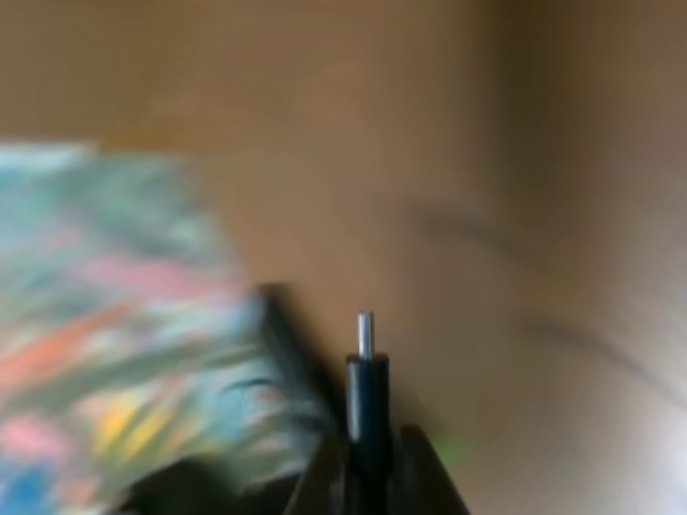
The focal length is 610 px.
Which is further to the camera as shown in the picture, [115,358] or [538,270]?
[115,358]

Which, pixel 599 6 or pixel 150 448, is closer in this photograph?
pixel 599 6

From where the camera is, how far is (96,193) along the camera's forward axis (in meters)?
0.85

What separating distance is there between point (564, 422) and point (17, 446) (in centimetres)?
109.5

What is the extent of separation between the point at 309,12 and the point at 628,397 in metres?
0.36

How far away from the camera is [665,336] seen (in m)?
0.25

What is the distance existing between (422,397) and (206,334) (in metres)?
0.80

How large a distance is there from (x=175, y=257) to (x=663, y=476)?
0.84 m

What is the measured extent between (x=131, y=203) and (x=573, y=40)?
73.8 cm

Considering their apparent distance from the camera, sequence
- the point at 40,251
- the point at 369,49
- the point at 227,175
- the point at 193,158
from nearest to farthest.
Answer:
the point at 369,49 < the point at 227,175 < the point at 193,158 < the point at 40,251

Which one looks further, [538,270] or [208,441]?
[208,441]

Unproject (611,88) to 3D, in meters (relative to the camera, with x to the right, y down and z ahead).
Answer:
(0.115, -0.073, 0.258)

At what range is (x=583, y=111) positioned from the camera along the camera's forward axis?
27.1 centimetres

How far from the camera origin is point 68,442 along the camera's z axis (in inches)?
45.38

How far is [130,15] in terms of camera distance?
71.5 centimetres

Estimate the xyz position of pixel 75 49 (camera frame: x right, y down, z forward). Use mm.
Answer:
(-314, -244, 713)

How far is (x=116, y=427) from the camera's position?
1.19 metres

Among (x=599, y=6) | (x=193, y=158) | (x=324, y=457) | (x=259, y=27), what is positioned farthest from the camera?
(x=193, y=158)

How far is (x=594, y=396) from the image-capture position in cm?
27.9

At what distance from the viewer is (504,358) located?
327 mm

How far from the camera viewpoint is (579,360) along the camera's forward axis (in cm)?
28.5

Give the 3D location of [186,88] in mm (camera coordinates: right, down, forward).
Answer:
(-188, -202, 731)

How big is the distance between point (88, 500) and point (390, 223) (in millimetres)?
1194
